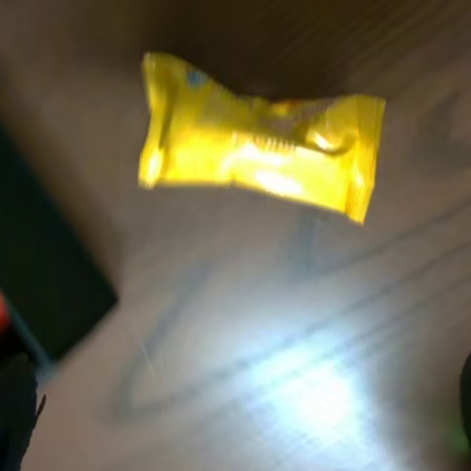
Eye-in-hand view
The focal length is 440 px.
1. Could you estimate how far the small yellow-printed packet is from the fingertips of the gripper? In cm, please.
12.9
